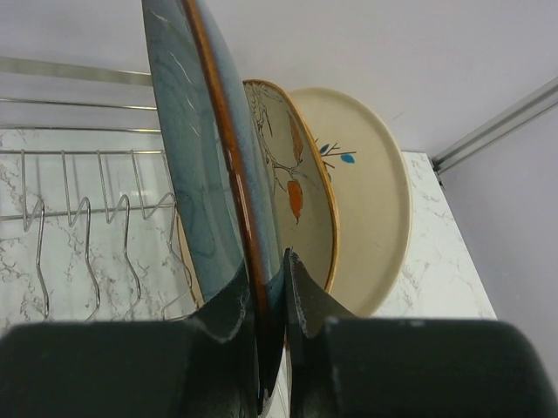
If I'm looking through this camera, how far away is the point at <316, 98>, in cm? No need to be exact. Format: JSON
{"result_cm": 27}
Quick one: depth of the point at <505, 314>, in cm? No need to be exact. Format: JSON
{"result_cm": 58}
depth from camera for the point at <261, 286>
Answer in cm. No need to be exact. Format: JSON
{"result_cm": 10}
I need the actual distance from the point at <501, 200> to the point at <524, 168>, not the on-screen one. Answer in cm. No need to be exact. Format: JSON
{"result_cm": 6}
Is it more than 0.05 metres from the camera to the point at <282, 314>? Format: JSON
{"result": true}
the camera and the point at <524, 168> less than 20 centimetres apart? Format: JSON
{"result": false}
